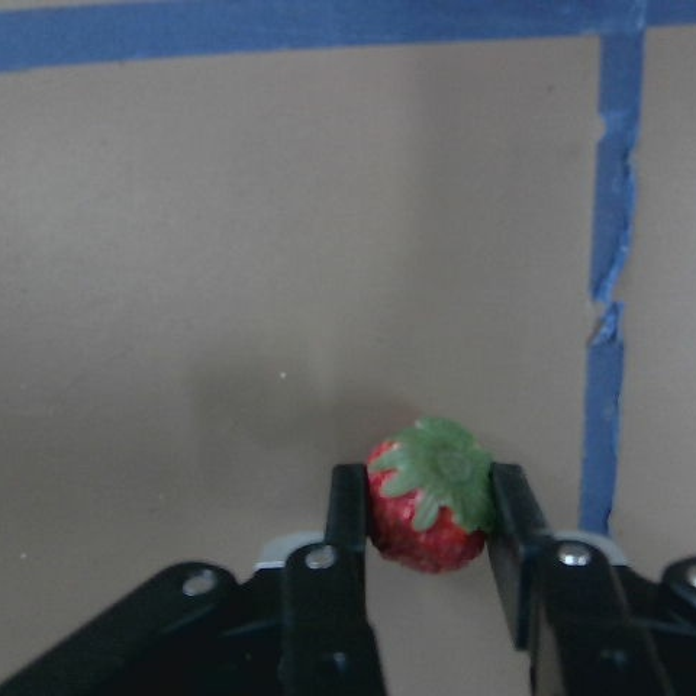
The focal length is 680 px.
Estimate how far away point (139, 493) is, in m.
0.15
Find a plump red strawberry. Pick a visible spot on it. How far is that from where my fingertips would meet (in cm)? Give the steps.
Where the fingertips would meet: pixel (428, 510), depth ≈ 15.9 cm
Plump red strawberry: pixel (431, 470), depth ≈ 14.1 cm
Forward = object depth − fingertip depth = 14.1 − 15.9 = -1.8 cm
Right of the fingertips ≈ -0.1 cm
Down from the fingertips ≈ -1.3 cm
Straight-line distance = √(forward² + right² + down²) = √((-1.8)² + (-0.1)² + (-1.3)²) = 2.2 cm
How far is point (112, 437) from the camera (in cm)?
14.8
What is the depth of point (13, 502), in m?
0.15
